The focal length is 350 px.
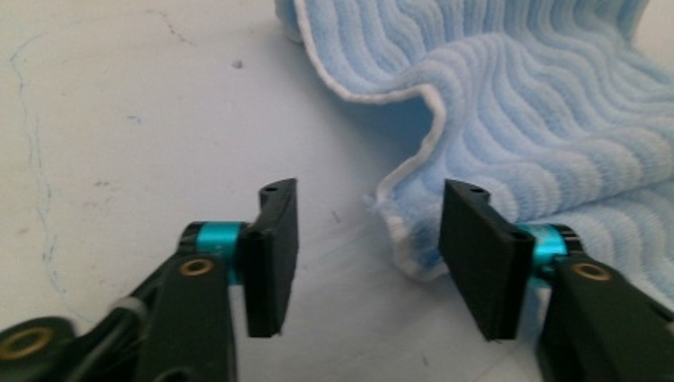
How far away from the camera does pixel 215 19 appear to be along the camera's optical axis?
0.658 feet

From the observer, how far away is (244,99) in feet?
0.537

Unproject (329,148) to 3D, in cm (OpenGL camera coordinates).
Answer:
(-0.3, 1.8, -15.3)

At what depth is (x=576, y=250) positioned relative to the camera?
0.242ft

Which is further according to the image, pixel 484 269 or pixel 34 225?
pixel 34 225

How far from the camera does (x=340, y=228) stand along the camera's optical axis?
0.129 m

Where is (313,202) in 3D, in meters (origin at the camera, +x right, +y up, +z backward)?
(-0.008, -0.005, -0.134)

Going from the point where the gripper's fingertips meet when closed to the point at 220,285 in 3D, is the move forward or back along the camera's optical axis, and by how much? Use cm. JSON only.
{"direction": "back", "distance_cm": 5.0}

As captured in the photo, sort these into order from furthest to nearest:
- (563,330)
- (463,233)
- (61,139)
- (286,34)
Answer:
(286,34) → (61,139) → (463,233) → (563,330)

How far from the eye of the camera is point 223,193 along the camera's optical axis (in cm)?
13.1

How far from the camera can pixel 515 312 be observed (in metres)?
0.072

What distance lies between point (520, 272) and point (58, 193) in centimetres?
14.5

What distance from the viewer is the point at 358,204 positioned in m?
0.137

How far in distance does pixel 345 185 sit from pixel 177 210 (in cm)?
6.4

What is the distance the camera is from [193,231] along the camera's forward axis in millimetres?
78

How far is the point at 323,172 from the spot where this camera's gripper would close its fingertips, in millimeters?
38

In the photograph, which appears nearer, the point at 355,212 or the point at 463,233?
the point at 463,233

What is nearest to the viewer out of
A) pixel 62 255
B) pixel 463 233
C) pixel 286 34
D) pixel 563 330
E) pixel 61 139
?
pixel 563 330

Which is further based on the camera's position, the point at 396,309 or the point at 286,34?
the point at 286,34

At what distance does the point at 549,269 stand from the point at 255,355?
0.263 ft

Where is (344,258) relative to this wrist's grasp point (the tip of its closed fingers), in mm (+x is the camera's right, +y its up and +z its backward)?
(-8, -18, -10)

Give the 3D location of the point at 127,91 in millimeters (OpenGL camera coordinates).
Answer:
(-95, 45, -156)

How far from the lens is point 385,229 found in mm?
124

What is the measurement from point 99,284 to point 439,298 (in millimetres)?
109

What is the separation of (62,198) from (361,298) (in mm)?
109

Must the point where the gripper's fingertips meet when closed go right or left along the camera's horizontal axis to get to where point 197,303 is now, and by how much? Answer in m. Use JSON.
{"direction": "left", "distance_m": 0.034}

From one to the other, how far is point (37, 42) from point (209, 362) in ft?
0.652
